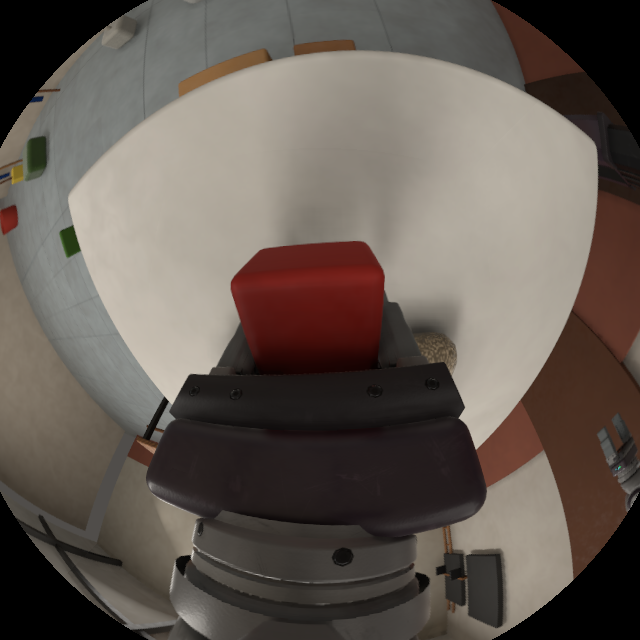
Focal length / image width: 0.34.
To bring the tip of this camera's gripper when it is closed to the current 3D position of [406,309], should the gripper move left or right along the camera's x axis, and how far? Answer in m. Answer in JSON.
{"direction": "right", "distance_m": 0.079}

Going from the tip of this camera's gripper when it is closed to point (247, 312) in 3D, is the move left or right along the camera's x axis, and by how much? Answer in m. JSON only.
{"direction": "left", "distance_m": 0.029}

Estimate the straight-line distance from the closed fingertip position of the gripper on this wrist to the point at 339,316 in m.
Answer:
0.077

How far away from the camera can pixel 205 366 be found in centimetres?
25.7

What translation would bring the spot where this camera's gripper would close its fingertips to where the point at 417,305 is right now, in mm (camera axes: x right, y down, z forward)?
(89, -2, 37)

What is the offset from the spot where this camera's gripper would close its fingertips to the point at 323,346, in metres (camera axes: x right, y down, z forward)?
(-0.001, 0.022, -0.068)

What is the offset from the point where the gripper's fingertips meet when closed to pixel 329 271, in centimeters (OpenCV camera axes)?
(0.1, -0.4, -8.4)

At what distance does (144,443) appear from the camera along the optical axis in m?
1.223

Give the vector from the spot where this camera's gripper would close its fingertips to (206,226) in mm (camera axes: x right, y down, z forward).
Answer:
(-98, -68, 4)

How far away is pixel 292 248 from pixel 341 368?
57 millimetres

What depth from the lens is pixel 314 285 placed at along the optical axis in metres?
0.070

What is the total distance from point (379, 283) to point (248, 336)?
0.054 metres

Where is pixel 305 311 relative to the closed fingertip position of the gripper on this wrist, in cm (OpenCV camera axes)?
(-0.7, 0.9, -7.7)

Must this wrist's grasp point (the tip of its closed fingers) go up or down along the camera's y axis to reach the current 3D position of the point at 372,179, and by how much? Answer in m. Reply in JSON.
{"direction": "up", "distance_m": 0.090}

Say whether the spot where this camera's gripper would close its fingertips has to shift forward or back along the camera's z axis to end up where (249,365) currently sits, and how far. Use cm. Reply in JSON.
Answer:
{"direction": "back", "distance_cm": 6.1}

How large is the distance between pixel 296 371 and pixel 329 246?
5.6cm

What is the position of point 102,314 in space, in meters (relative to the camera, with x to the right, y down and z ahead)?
(-2.266, -0.057, 1.476)

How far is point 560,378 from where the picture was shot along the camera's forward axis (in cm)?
70.5

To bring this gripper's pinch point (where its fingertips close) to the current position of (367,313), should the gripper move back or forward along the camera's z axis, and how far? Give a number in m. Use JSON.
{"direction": "back", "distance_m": 0.078}

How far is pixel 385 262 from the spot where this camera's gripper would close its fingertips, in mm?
65
